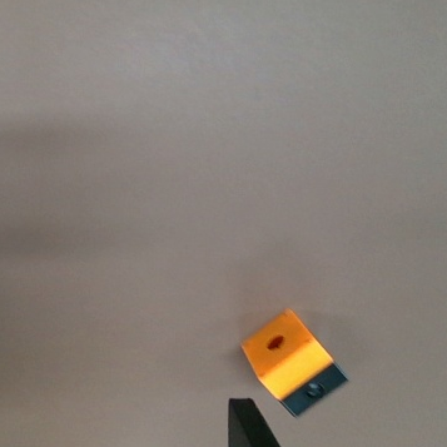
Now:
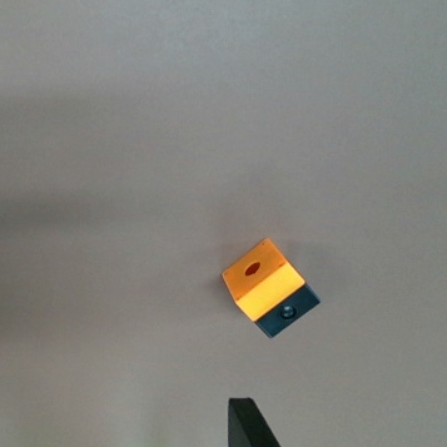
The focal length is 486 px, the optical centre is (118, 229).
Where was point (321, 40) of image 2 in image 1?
[347, 112]
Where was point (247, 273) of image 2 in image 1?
[269, 347]
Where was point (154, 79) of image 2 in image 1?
[177, 146]
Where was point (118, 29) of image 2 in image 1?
[142, 95]
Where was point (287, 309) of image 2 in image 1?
[313, 388]
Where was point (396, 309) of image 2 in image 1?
[422, 384]
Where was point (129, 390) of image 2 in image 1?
out of view
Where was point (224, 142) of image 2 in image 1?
[247, 210]
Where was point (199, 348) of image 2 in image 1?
[216, 422]
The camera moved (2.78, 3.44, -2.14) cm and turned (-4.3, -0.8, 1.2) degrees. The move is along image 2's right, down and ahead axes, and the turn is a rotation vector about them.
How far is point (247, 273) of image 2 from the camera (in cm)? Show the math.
In image 1: (269, 347)
Lens distortion: small
Without the rotation = (269, 347) rotated by (4.3, 0.8, -1.2) degrees = (276, 306)
Disparity in y = 306 - 273 = 33 px
Pixels from centre = 306 - 229 = 77 px
Depth = (focal length · move down - pixels from centre · move ahead) / disparity = (486 · 3.44 - 77 · (-2.14)) / 33 = (1671.84 - (-164.78)) / 33 = 1836.62 / 33 = 55.7 cm
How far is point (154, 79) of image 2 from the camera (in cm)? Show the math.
In image 1: (177, 146)
Lens distortion: small
Without the rotation = (177, 146) rotated by (4.3, 0.8, -1.2) degrees = (183, 106)
Disparity in x = 183 - 154 = 29 px
Pixels from centre = 183 - 118 = 65 px
Depth = (focal length · move right - pixels from centre · move ahead) / disparity = (486 · 2.78 - 65 · (-2.14)) / 29 = (1351.08 - (-139.1)) / 29 = 1490.18 / 29 = 51.4 cm
